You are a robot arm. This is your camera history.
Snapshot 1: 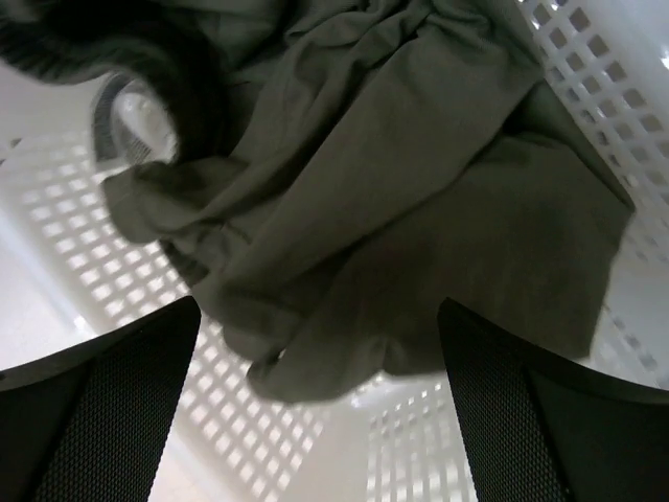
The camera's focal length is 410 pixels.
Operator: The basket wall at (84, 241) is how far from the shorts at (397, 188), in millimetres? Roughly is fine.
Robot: distance from the shorts at (397, 188) to the basket wall at (84, 241) is roughly 171 millimetres
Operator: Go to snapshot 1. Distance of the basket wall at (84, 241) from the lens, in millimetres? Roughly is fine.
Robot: The z-distance from the camera to the basket wall at (84, 241) is 218 millimetres.
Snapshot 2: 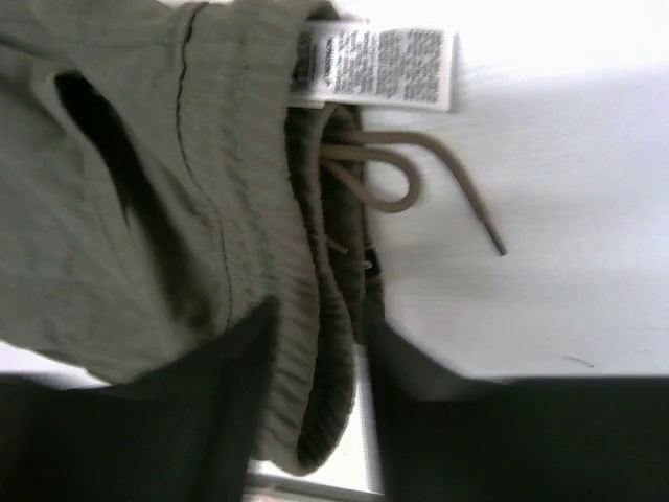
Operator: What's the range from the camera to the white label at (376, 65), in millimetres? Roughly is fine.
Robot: The white label at (376, 65) sits 153 millimetres from the camera.
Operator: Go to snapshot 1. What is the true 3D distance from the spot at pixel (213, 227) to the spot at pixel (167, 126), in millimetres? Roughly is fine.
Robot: The actual distance between the spot at pixel (213, 227) and the spot at pixel (167, 126) is close to 54 millimetres.
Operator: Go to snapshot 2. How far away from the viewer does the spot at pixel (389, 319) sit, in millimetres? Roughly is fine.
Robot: The spot at pixel (389, 319) lies at roughly 228 millimetres from the camera.
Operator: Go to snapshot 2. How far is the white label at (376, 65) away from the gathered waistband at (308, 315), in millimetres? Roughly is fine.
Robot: The direct distance between the white label at (376, 65) and the gathered waistband at (308, 315) works out to 100 millimetres.
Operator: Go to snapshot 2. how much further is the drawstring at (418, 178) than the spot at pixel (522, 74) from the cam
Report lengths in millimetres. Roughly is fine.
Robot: The drawstring at (418, 178) is farther from the camera than the spot at pixel (522, 74) by 28 millimetres.
